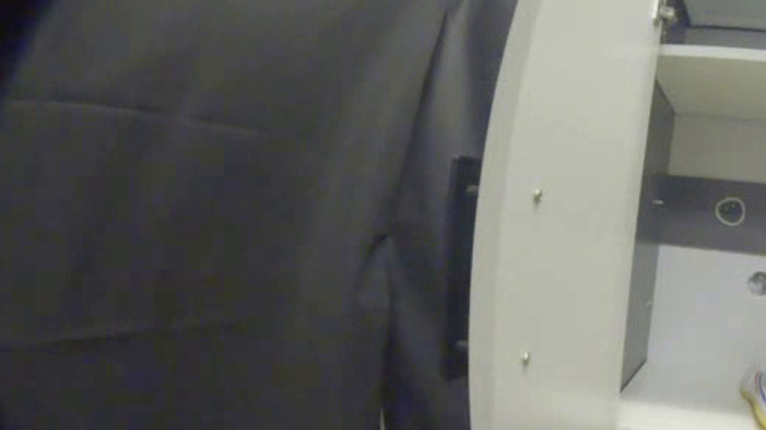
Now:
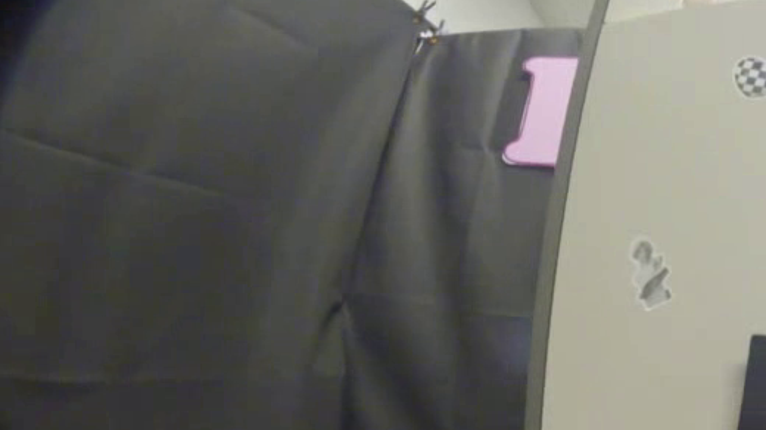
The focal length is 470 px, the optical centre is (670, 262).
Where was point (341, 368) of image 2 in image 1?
[384, 305]
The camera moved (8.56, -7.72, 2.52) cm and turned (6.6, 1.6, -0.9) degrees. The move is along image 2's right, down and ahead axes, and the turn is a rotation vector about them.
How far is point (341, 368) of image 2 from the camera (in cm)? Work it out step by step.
Same point in image 1: (384, 305)
Lens distortion: too large to triangulate
Depth ≈ 91.1 cm
